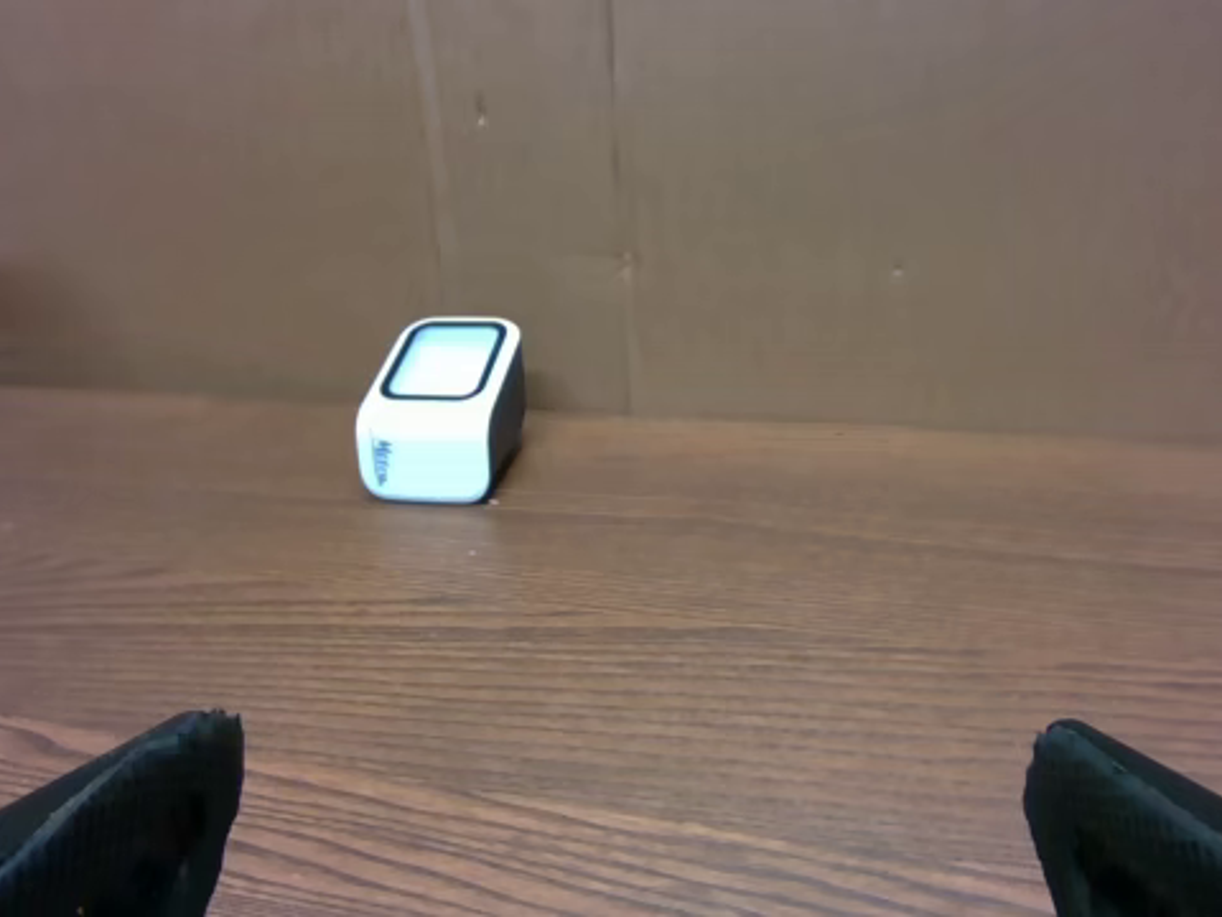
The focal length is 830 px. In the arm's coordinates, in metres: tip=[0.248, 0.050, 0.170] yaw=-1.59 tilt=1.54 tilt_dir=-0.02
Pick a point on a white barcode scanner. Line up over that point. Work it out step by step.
White barcode scanner: pixel (444, 406)
Where the gripper would land: below the image
Error right in the image ~ -0.129 m
Error up in the image ~ 0.405 m
Image right, in the arm's axes = (cos(yaw), sin(yaw)) = (cos(-1.59), sin(-1.59)) = (-0.019, -1.000)
Image up, in the arm's axes = (-sin(yaw), cos(yaw)) = (1.000, -0.019)
Move = error right * image right + error up * image up = -0.129 * (-0.019, -1.000) + 0.405 * (1.000, -0.019) = (0.407, 0.121) m
Target = tip + move = (0.248, 0.050) + (0.407, 0.121) = (0.655, 0.171) m
Distance to move = sqrt(0.407**2 + 0.121**2) = 0.425 m
Lined up before the move (within 0.02 m)? 0.425 >= 0.02, so no
